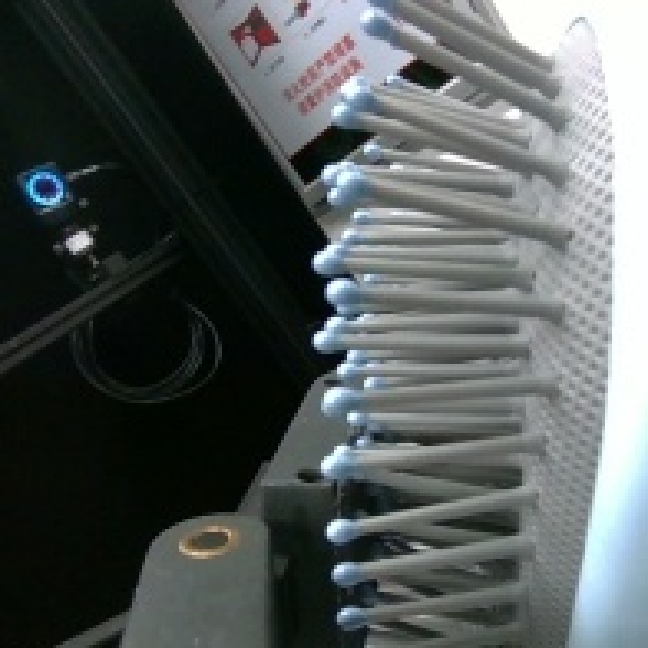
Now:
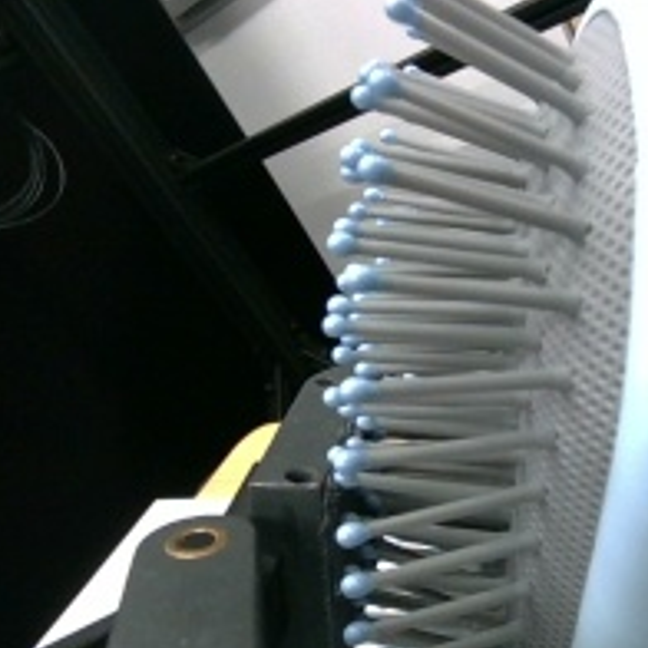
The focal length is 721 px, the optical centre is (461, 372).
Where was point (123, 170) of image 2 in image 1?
[269, 341]
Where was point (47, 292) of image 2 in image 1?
[202, 453]
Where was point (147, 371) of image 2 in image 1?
hidden
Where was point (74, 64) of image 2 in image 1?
[232, 256]
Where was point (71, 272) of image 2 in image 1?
[222, 433]
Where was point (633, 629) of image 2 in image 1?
moved
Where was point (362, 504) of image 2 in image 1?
on the gripper
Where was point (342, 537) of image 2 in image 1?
moved
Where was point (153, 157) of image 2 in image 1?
[295, 328]
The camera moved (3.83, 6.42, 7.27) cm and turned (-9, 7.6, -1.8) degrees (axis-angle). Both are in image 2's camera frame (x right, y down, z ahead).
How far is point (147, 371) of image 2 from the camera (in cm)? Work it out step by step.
In image 1: hidden, so can't triangulate
Depth by eye ≈ 137.6 cm
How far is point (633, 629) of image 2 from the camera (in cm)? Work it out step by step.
In image 1: it moved, so can't triangulate
Depth by eye ≈ 6.9 cm
